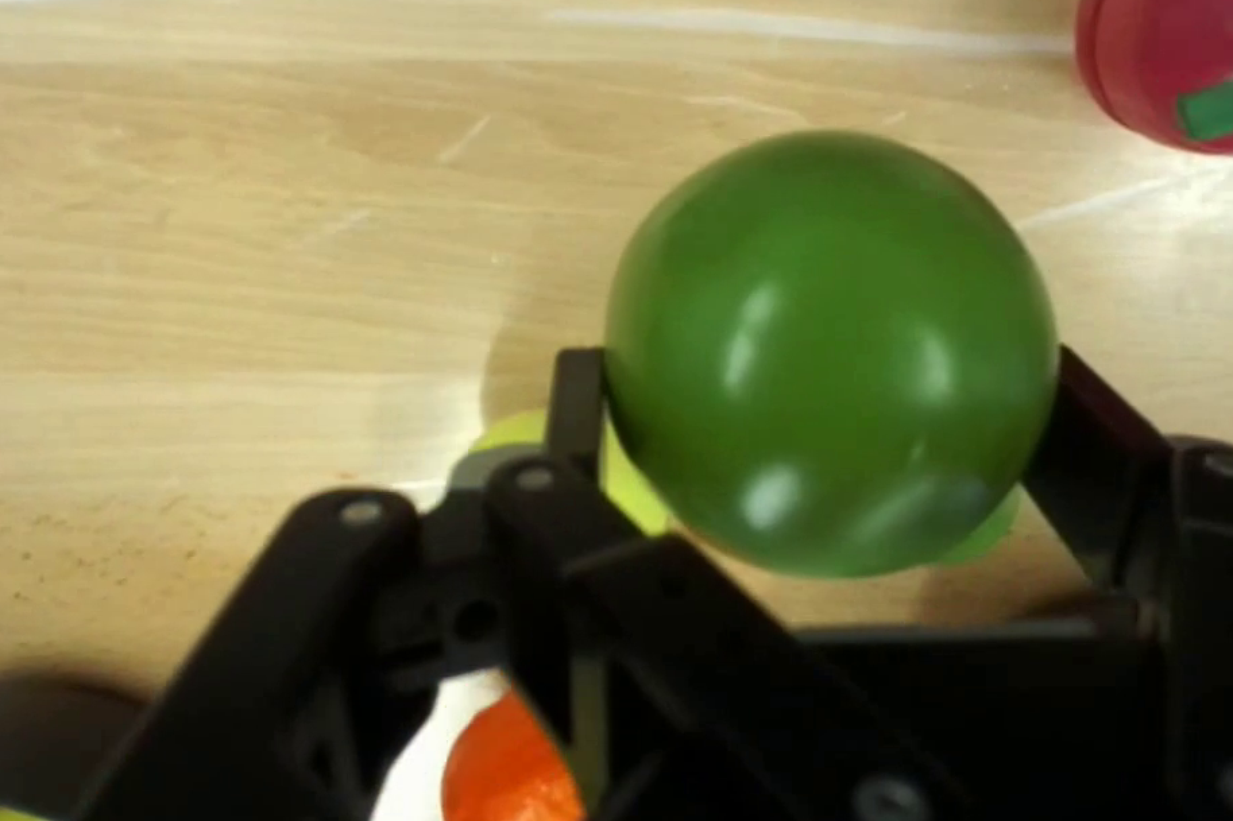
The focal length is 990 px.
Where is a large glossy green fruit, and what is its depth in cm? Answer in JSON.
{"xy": [833, 344], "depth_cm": 12.8}
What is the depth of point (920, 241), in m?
0.130
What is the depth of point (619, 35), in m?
0.233
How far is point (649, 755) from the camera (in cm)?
8.3
